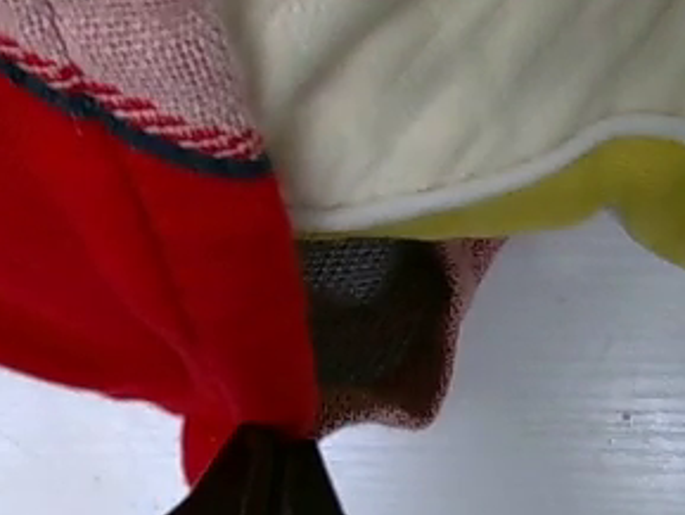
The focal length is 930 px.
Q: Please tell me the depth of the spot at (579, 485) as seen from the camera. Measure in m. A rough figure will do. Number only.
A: 0.22
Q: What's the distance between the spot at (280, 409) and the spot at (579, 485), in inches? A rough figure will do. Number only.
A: 5
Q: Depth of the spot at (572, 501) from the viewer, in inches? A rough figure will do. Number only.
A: 9
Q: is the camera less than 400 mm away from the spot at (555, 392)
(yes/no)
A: yes
